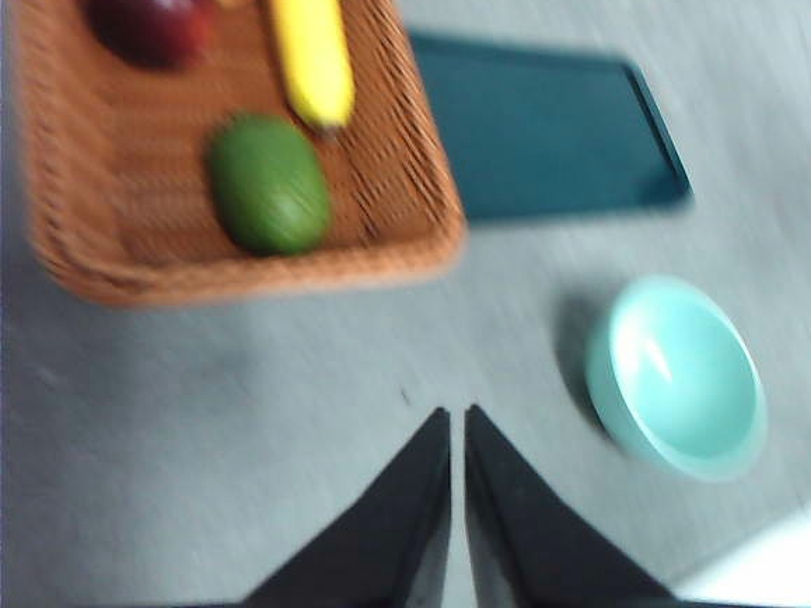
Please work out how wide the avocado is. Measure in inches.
2.2 inches.
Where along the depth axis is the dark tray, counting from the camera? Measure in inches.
20.1 inches.
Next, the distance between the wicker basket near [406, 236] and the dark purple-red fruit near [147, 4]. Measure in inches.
6.8 inches.
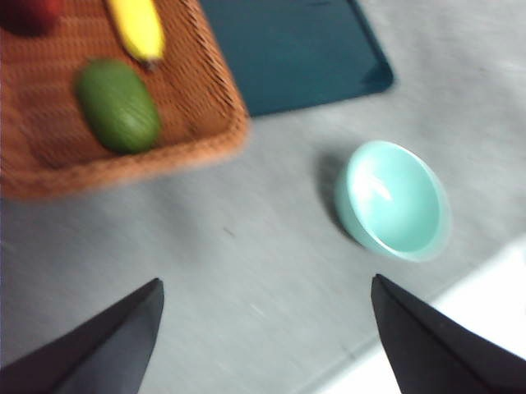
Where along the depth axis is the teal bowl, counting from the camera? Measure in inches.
17.2 inches.
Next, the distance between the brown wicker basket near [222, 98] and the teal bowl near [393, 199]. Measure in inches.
9.2 inches.
